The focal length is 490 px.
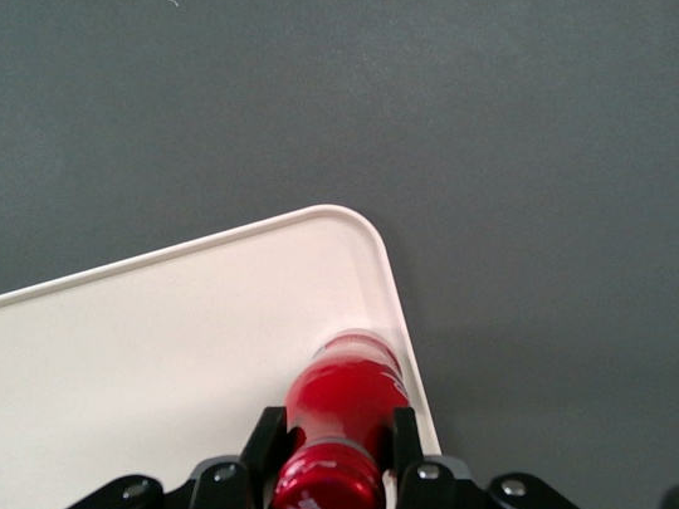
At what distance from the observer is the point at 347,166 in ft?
0.935

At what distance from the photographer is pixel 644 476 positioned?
297mm

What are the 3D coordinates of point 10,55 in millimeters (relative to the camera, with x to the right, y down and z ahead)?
(-186, -112, 284)

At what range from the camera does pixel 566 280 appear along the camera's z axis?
0.288 m

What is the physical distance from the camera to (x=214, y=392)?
29.3cm

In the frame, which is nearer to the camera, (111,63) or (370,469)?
(370,469)

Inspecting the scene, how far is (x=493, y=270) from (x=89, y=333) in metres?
0.244

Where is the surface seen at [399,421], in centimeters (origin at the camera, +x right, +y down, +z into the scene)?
(1.7, 4.7, 13.5)

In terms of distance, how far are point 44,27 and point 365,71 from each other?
182 millimetres

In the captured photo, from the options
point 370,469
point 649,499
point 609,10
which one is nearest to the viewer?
point 370,469

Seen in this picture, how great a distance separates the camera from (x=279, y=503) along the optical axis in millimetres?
115

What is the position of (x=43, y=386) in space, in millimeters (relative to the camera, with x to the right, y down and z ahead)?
(-178, 80, 295)

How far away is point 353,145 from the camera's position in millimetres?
284

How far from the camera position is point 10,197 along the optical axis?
29.0 cm

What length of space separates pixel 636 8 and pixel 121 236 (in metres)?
0.329

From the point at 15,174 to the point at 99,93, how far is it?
0.068m

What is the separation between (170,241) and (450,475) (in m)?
0.230

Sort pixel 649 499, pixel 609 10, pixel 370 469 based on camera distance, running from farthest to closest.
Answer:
1. pixel 649 499
2. pixel 609 10
3. pixel 370 469

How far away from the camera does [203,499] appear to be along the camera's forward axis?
0.101 m

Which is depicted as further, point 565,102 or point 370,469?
point 565,102

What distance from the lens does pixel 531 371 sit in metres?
0.292

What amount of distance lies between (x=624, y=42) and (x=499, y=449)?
257 millimetres
